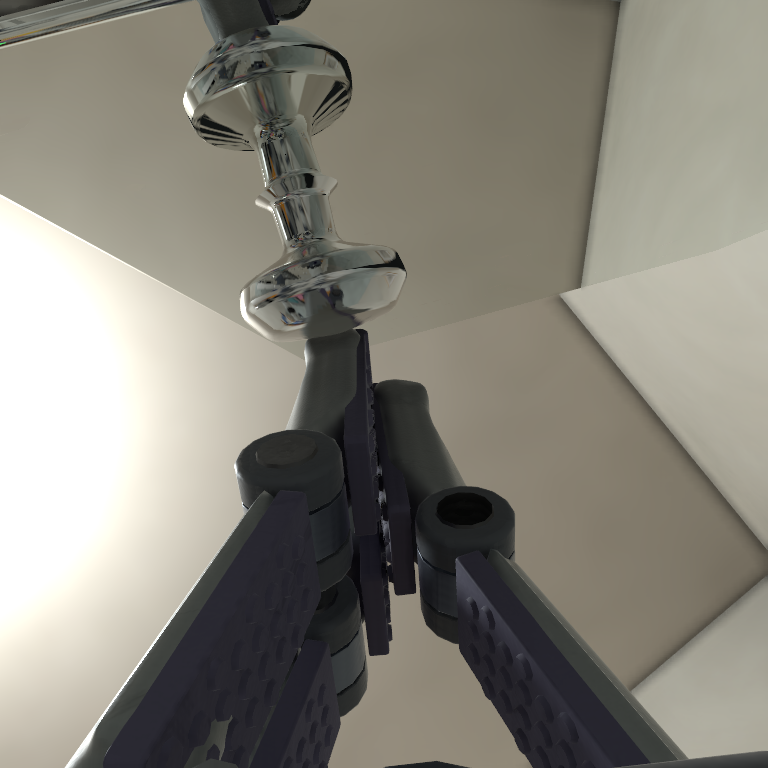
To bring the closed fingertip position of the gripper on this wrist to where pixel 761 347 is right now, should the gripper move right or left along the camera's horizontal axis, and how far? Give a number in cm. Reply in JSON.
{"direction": "right", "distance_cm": 57.5}

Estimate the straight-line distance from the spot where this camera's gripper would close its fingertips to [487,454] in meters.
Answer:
1.424

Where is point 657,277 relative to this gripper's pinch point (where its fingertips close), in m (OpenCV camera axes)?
(0.467, -0.195, 0.958)

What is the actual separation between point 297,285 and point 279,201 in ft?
0.074

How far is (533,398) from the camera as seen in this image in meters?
1.531

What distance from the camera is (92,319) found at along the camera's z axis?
4.937 ft

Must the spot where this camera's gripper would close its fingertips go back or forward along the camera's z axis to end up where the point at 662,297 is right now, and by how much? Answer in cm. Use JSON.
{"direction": "forward", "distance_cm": 99.1}

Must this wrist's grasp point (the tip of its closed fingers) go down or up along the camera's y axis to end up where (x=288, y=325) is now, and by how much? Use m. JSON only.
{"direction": "up", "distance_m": 0.025}

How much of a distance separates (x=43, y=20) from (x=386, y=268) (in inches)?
2.65

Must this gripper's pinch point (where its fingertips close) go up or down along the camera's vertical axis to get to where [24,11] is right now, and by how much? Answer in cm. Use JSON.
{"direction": "up", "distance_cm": 5.1}

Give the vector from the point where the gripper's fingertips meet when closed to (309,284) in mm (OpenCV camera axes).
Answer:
(-11, -32, -18)

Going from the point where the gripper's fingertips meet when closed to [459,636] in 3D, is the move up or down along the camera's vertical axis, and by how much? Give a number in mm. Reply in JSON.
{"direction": "down", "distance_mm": 23}

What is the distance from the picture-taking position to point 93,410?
150.2cm

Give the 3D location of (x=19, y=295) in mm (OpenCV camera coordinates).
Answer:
(-854, -207, 1501)

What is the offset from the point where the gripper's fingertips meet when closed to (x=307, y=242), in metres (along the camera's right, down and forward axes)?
(-0.013, -0.042, -0.008)

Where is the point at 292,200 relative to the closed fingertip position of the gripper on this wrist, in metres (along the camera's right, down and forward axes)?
(-0.016, -0.050, -0.007)

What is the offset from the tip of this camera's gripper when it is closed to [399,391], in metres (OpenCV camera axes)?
(0.005, -0.013, 0.002)

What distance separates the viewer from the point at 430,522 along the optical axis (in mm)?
93

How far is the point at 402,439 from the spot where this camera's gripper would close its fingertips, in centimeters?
1.7
